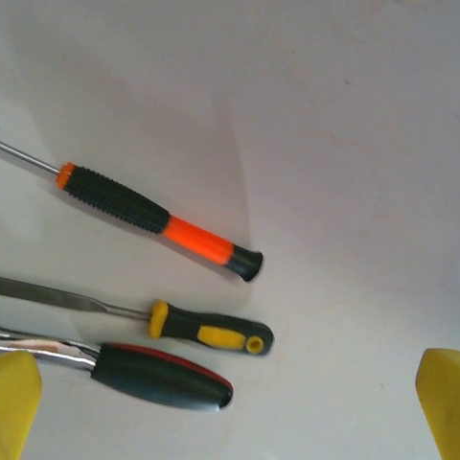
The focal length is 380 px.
With the orange-black screwdriver @ <153, 216> fixed, is moving the gripper to the right what it would take to align them?
A: No B: Yes

A

Is the black-red handled ratchet wrench @ <159, 376> located right or left of the gripper in the camera view?
A: right B: left

B

which way does the orange-black screwdriver @ <153, 216> move in the image to get to the black-red handled ratchet wrench @ <159, 376>, up or down?
A: up B: down

B

